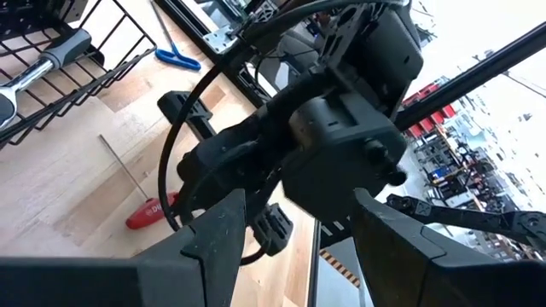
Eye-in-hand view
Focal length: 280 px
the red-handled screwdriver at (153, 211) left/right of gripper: left
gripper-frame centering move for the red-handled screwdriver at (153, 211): left by 0.149 m; down by 0.112 m
